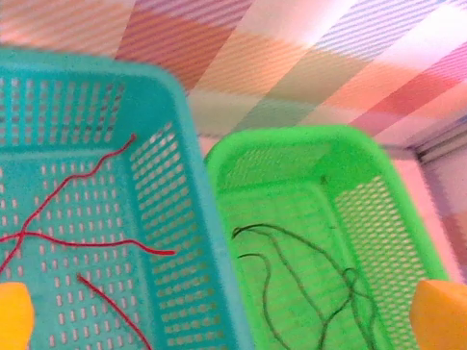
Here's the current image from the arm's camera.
[request] Distance the end effector must still advance to draw even with the teal basket located at x=161, y=215?
[reply] 21.9 centimetres.
[request] can u tell if the teal basket located at x=161, y=215 is left or right of gripper
[reply] Left.
